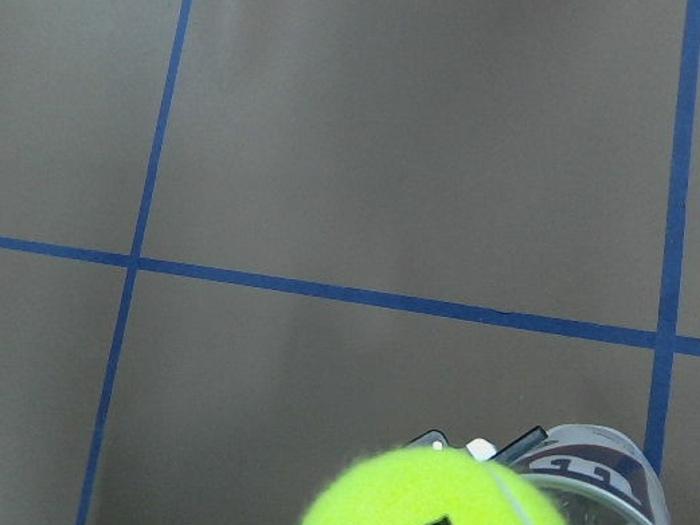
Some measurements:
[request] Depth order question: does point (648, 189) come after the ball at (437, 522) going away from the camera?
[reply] Yes
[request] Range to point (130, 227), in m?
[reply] 0.528 m
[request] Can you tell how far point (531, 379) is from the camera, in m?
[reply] 0.380 m
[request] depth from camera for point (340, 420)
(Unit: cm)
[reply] 42.8 cm
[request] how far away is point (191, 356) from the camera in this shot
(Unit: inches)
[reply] 19.1 in
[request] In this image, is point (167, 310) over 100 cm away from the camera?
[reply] No
